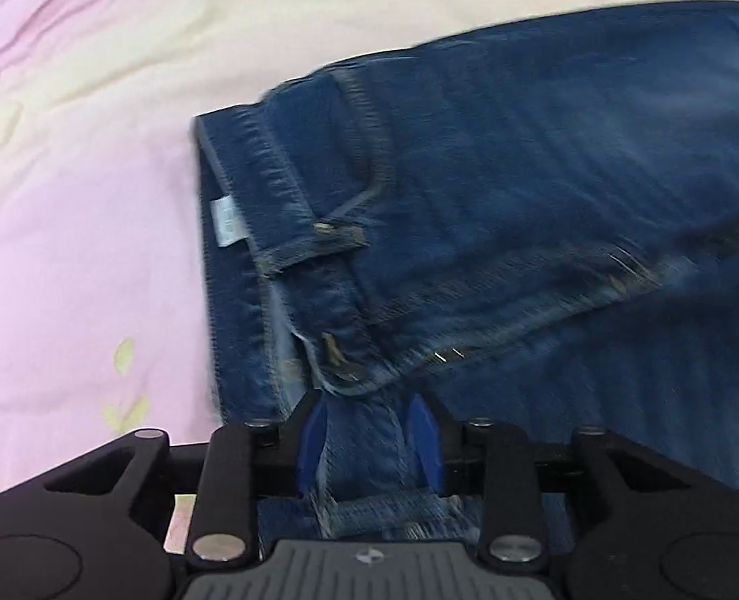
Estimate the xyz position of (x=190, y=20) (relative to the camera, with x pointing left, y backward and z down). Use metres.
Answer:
(0.155, -0.368, -0.240)

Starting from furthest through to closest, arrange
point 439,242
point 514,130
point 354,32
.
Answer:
point 354,32 > point 514,130 > point 439,242

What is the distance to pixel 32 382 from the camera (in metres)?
0.253

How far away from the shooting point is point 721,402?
208 mm

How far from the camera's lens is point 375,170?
275mm

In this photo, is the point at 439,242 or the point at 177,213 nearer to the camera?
the point at 439,242

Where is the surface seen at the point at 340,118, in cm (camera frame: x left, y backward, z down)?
(1.8, -29.3, -11.0)

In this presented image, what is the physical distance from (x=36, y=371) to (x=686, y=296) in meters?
0.369

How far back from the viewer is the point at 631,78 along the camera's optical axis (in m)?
0.306

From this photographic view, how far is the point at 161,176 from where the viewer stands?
0.305 meters

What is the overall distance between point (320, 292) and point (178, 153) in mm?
162

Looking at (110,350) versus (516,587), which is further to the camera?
(110,350)

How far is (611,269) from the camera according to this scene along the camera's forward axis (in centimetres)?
23.1

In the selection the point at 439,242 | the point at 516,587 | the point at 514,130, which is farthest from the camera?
the point at 514,130

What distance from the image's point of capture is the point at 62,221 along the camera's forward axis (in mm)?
300

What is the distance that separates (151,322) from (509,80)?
27.3 cm

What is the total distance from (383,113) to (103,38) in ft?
0.989

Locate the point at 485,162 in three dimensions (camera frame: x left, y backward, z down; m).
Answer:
(-0.066, -0.275, -0.078)

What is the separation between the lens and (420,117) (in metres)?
0.294

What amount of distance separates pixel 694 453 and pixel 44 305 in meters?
0.378

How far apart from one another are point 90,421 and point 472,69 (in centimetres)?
32.4

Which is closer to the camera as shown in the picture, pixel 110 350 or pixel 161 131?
pixel 110 350

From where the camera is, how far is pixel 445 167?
275 mm
